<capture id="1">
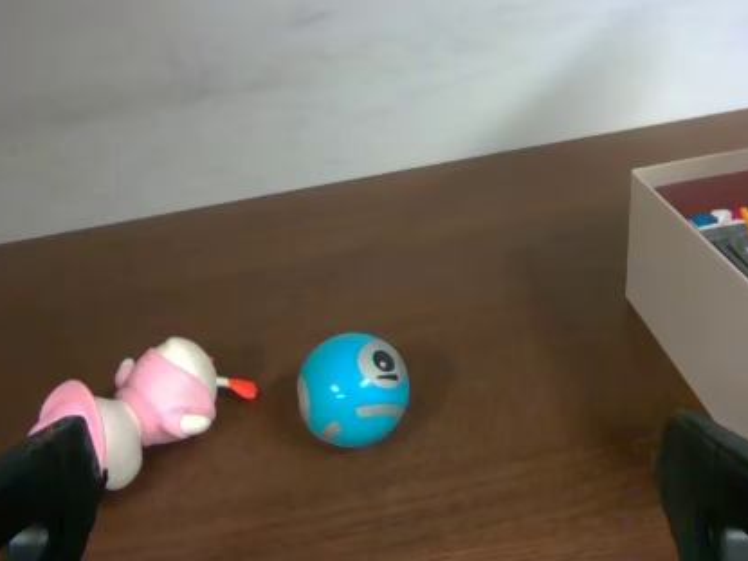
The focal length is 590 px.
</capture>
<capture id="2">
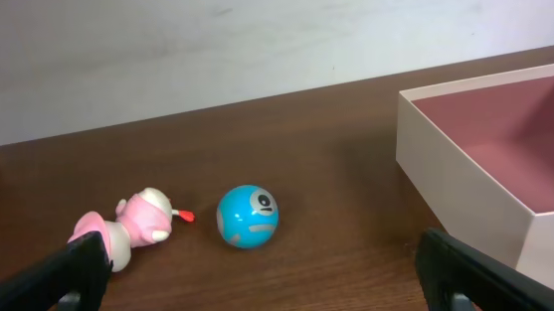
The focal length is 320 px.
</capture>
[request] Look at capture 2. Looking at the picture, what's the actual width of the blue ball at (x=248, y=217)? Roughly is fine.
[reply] roughly 2 inches
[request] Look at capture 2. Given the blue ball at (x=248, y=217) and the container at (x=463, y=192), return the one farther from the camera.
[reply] Farther: the blue ball
